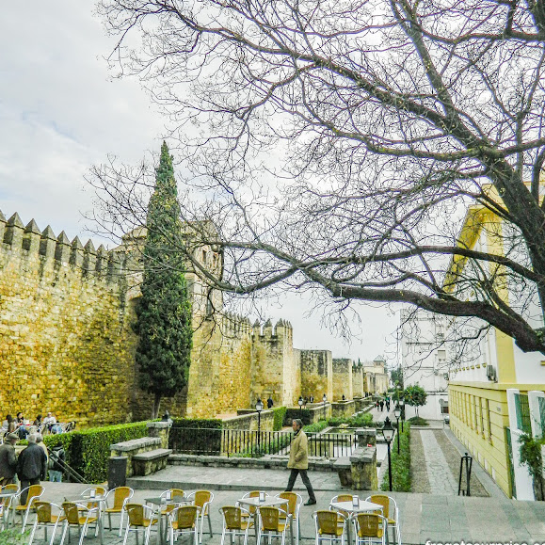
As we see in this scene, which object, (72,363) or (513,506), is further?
(72,363)

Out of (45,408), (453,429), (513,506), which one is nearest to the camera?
(513,506)

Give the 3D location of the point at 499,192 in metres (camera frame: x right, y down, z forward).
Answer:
(3.23, -1.14, 6.76)

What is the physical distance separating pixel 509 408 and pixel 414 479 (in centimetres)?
476

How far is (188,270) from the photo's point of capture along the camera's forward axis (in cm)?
751

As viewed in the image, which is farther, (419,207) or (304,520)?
(304,520)

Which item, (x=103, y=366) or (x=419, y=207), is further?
(x=103, y=366)

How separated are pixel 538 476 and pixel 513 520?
2943mm

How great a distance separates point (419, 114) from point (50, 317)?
48.9 ft

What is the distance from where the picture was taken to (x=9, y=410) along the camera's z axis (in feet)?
47.8

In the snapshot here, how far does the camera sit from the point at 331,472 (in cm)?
1046

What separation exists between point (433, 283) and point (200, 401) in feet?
57.4

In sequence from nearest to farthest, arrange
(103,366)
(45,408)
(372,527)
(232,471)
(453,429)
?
(372,527), (232,471), (45,408), (103,366), (453,429)

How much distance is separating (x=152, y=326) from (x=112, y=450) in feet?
30.6

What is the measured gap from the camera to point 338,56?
6315 millimetres

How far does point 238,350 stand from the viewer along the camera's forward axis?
29430 mm

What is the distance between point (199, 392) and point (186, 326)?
458cm

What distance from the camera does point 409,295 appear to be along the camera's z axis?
21.2ft

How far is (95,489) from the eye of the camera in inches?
267

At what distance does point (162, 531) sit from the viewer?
6201 mm

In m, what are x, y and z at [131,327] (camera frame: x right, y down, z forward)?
(-6.22, 2.41, 20.91)

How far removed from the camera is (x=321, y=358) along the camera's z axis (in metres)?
37.6

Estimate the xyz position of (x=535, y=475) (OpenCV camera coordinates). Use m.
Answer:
(5.17, 4.00, 9.37)
